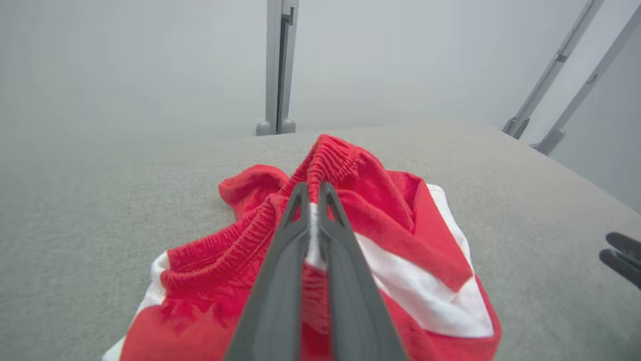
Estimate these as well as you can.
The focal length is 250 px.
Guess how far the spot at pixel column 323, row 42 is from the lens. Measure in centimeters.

About 57.5 cm

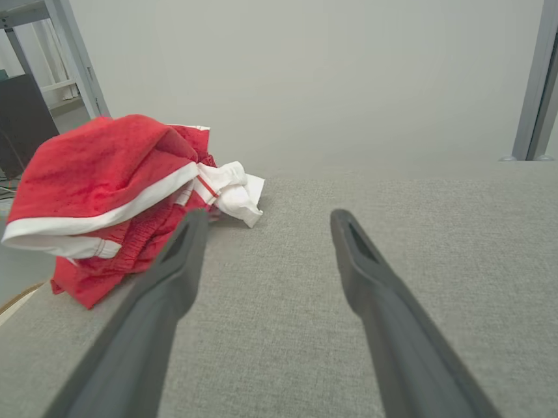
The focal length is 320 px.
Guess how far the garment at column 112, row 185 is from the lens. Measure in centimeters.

About 24.5 cm

